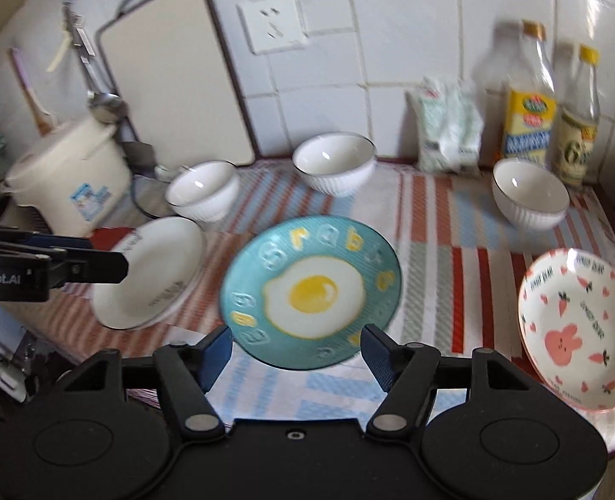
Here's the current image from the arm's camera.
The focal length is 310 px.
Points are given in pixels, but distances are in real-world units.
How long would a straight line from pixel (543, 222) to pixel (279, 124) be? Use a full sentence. The distance from pixel (543, 222) to pixel (279, 124) is 17.7 in.
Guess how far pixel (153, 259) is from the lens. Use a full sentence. From where the picture was taken, pixel (153, 259) is about 18.0 in away.
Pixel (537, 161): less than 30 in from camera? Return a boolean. True
